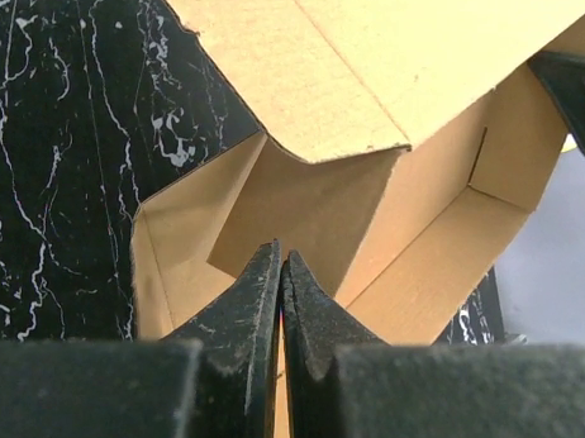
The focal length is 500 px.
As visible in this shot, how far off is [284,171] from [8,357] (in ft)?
0.478

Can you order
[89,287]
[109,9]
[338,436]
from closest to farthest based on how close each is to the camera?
[338,436], [89,287], [109,9]

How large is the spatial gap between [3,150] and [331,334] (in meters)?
0.276

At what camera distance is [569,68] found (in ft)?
1.101

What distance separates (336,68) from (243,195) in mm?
68

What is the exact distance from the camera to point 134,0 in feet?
1.167

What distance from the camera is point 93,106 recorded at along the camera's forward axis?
0.328 meters

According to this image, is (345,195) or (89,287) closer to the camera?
(345,195)

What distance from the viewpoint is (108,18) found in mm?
340

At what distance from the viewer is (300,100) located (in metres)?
0.126

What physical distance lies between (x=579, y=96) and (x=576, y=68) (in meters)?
0.020

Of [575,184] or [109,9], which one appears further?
[575,184]

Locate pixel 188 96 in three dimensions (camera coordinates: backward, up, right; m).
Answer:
(-0.383, 0.096, -0.082)

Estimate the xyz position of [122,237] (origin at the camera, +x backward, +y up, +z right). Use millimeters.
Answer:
(-336, -12, -116)

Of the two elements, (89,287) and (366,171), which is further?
(89,287)

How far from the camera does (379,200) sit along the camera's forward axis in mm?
150

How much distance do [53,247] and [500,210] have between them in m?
0.346

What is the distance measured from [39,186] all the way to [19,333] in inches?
3.44

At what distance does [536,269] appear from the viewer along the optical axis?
76.8cm

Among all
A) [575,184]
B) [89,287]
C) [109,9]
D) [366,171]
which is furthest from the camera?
[575,184]

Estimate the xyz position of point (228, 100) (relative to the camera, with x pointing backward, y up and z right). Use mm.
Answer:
(-412, 99, -54)

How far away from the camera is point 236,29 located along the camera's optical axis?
0.124 metres

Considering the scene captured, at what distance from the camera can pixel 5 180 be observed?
28.6cm
